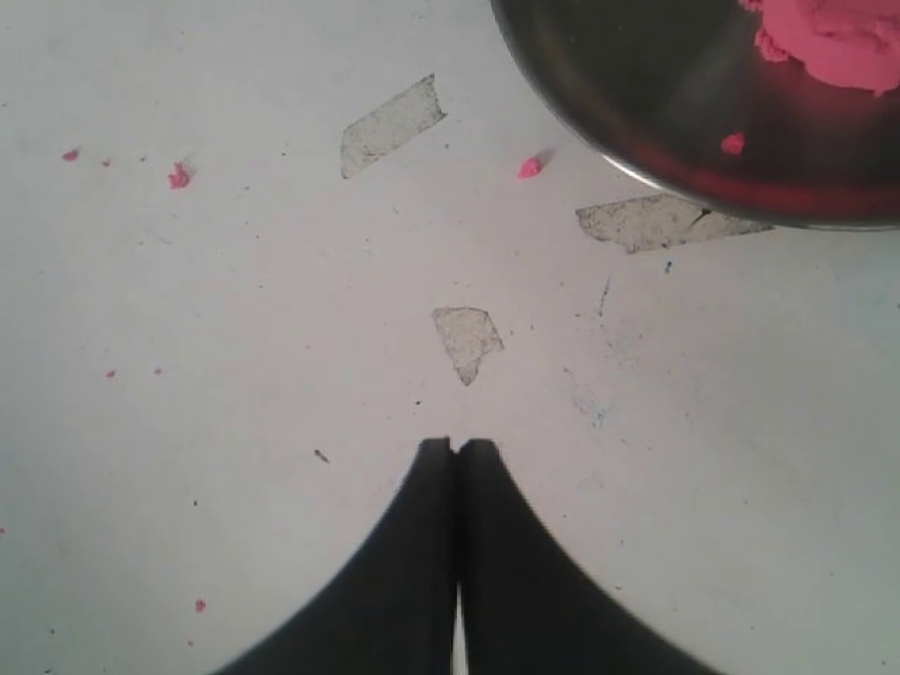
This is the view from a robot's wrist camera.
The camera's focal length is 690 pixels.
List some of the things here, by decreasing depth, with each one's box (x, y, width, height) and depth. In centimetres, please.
1. pink dough: [167, 162, 26, 28]; 31.0 cm
2. pink dough: [518, 156, 25, 24]; 27.3 cm
3. dark metal bowl: [492, 0, 408, 229]; 25.9 cm
4. pink dough: [720, 132, 25, 24]; 25.0 cm
5. pink dough: [757, 0, 143, 94]; 24.4 cm

